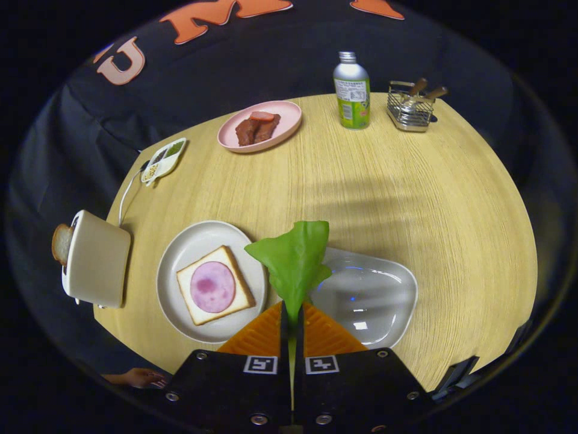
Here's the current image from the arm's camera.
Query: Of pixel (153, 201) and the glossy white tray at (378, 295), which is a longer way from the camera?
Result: pixel (153, 201)
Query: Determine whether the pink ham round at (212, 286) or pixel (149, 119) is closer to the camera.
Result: the pink ham round at (212, 286)
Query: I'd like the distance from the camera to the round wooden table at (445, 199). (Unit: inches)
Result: 8.8 in
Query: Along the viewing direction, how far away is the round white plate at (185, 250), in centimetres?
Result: 28.9 cm
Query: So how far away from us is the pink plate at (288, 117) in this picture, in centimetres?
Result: 39.5 cm
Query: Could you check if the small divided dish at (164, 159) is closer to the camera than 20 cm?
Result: no
